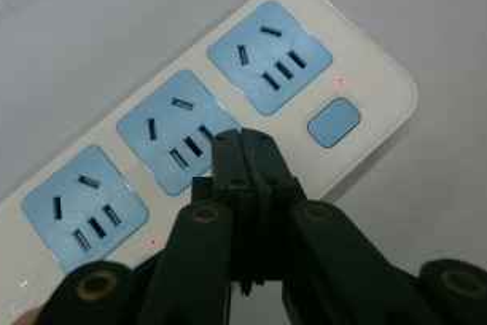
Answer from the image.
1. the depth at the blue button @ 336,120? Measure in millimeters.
Around 119 mm
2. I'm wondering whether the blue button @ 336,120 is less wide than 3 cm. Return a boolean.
True
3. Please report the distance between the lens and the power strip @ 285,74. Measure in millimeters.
Around 124 mm
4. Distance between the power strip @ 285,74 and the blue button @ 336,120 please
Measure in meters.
Around 0.024 m
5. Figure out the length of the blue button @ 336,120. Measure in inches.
Around 0.7 in
